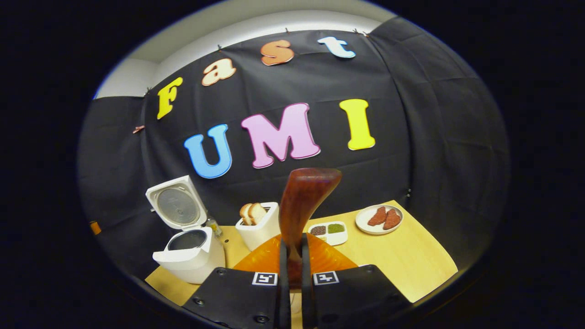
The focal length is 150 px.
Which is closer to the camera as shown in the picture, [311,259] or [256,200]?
[311,259]

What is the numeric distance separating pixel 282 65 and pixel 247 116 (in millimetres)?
402

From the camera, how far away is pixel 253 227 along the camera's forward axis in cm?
44.9

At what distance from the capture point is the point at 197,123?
717 mm

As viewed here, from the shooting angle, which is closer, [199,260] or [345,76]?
[199,260]

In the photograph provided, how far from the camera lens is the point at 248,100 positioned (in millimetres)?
688

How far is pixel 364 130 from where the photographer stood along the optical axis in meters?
0.683

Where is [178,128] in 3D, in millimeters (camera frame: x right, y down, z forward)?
(-757, -295, 710)

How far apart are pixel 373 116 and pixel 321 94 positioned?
309 mm

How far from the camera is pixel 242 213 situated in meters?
0.497

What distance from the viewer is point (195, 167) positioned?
76.7 centimetres

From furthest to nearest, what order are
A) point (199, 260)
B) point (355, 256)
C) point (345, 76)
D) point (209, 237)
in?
point (345, 76) → point (209, 237) → point (355, 256) → point (199, 260)

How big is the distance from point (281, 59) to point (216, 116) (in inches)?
21.46

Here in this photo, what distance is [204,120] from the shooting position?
71.6 cm

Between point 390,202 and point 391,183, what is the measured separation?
199 mm

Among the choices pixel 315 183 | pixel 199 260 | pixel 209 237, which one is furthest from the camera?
pixel 209 237

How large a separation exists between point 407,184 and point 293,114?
0.843m

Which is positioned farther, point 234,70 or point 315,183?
point 234,70

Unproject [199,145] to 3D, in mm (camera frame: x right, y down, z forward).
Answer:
(-564, -150, 742)

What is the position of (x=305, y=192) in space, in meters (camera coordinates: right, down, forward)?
(0.007, 0.017, 0.085)

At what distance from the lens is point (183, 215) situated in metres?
0.457

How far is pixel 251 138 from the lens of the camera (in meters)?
0.727

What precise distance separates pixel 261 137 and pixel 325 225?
56.2cm
